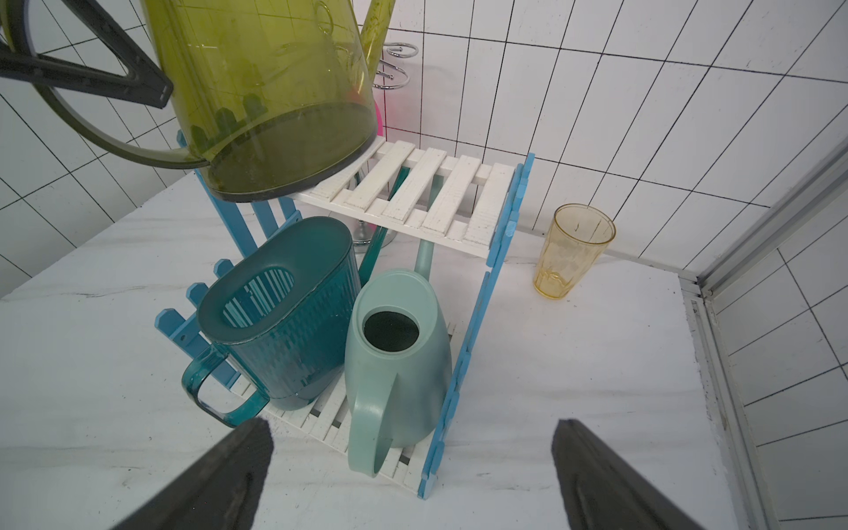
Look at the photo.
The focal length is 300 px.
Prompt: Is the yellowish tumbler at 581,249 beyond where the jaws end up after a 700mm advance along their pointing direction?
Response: No

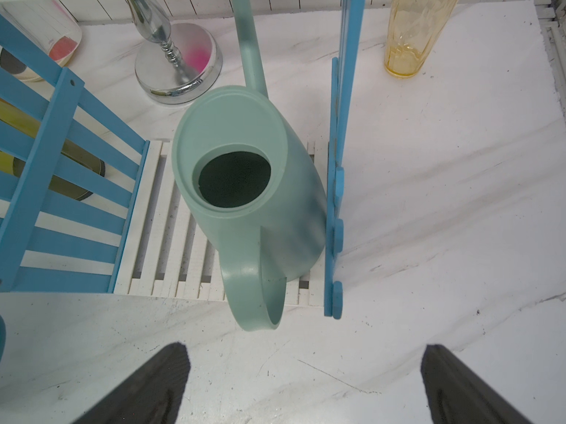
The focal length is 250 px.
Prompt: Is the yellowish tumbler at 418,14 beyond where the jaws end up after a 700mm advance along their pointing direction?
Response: No

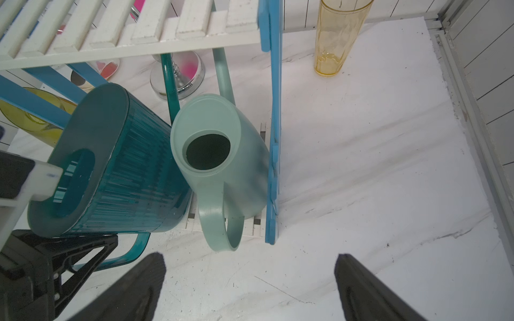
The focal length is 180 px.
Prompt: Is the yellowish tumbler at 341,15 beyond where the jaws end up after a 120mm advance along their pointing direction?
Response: Yes

